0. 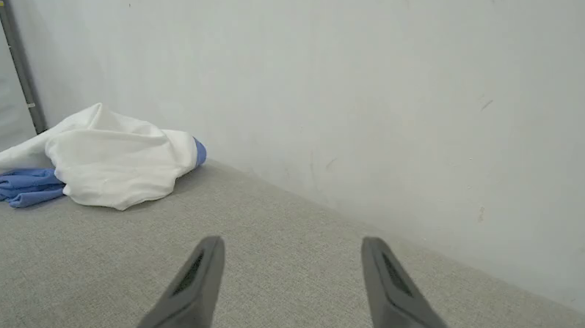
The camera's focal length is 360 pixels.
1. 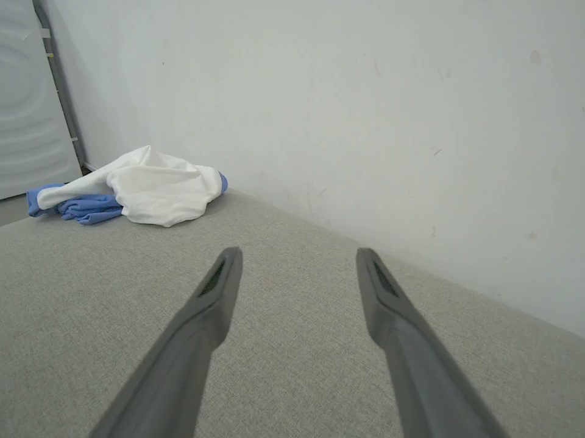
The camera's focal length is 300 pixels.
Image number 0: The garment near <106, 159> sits 402mm from the camera.
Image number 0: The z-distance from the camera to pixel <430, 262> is 330mm.
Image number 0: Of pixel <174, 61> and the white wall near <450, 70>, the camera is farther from pixel <174, 61>.
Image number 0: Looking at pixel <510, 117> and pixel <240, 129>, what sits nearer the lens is pixel <510, 117>.
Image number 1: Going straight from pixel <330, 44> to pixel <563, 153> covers 366mm.
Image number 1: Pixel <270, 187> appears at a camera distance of 720mm.
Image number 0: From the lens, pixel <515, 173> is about 389mm away.
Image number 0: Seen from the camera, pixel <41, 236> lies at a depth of 331mm.
